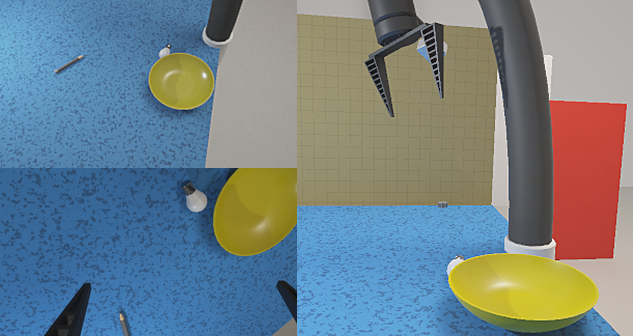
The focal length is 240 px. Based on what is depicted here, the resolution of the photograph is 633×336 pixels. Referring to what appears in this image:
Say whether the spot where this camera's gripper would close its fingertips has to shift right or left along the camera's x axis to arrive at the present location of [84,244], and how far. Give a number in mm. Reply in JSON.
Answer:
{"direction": "left", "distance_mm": 121}

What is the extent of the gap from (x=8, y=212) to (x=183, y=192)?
0.25 m

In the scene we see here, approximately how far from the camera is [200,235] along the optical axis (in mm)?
427

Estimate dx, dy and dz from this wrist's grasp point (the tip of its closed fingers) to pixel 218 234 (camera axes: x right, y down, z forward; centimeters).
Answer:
(9.5, -4.7, 25.8)

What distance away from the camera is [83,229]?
36.2 centimetres

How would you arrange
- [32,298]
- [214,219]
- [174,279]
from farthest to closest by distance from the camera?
[174,279], [32,298], [214,219]

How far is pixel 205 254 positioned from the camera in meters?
0.45

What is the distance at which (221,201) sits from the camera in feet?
1.29

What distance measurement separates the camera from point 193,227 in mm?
415

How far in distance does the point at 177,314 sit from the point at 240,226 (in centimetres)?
21.8

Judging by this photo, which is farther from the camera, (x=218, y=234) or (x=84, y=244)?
(x=218, y=234)

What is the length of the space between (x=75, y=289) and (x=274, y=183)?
0.38 m

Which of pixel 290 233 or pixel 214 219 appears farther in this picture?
pixel 290 233

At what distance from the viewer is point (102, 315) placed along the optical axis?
0.45 meters

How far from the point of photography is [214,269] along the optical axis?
47.5cm

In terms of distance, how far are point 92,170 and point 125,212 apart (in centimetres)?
7.6

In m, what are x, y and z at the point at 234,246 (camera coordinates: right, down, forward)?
(0.152, -0.010, 0.425)

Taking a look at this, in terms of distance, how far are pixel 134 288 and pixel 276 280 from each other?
330 millimetres

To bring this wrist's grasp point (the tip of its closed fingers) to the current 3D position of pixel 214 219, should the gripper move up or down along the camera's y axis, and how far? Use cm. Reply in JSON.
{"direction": "up", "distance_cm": 6.9}

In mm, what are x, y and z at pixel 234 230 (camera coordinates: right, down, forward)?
(155, -38, 432)

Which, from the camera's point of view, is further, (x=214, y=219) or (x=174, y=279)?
(x=174, y=279)

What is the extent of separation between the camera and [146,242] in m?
0.40

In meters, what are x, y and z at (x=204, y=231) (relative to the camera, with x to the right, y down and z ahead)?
(0.099, -0.037, 0.425)

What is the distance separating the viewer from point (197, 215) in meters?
0.41

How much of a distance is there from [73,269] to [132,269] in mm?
100

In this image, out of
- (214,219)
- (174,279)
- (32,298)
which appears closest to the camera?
(214,219)

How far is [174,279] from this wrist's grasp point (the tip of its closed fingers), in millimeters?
321
